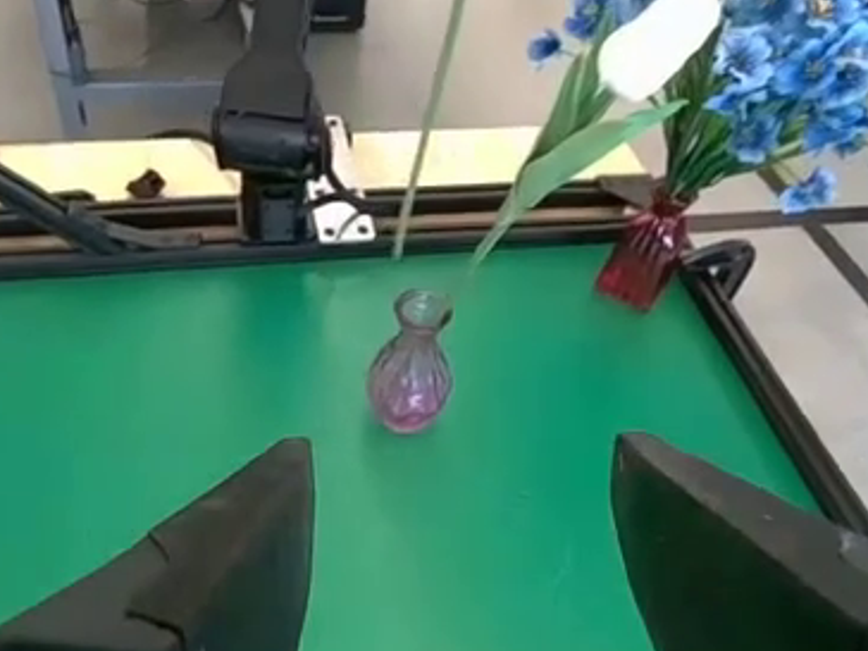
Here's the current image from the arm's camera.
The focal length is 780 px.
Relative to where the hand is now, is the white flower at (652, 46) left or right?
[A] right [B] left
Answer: [A]
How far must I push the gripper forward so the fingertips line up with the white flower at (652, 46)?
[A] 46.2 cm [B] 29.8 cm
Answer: [B]
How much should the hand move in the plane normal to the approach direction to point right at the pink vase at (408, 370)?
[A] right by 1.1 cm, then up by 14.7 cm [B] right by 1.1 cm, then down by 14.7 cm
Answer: [B]
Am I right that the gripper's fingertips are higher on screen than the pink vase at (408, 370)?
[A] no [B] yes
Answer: [A]
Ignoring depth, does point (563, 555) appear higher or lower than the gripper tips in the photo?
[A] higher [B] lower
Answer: [B]
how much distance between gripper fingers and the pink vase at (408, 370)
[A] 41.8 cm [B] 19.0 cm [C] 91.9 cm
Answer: [A]
